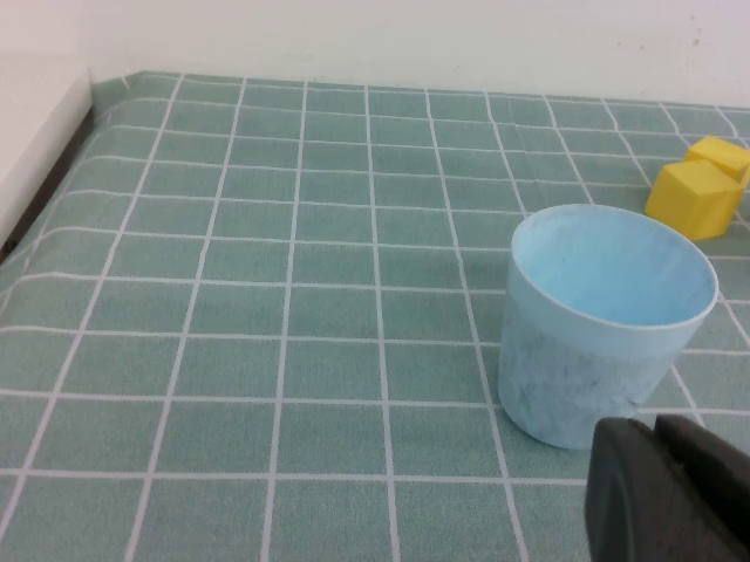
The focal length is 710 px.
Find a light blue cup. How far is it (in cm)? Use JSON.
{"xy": [604, 322], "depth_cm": 25.2}
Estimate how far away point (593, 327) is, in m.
0.255
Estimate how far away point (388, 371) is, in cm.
33.6
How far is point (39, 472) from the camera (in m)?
0.278
